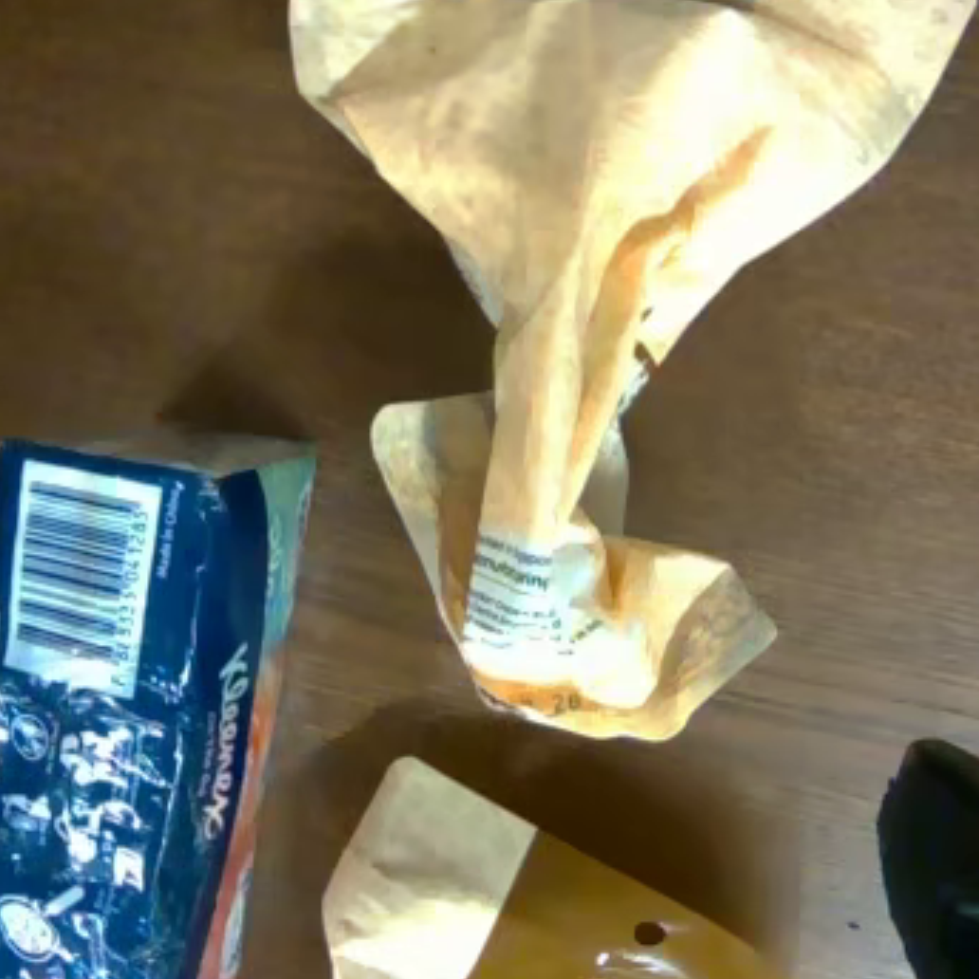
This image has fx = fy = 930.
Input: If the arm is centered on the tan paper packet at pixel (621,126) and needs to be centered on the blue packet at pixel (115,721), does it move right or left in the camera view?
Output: Left.
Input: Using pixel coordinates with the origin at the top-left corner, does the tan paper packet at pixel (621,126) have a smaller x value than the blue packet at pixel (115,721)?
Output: No.
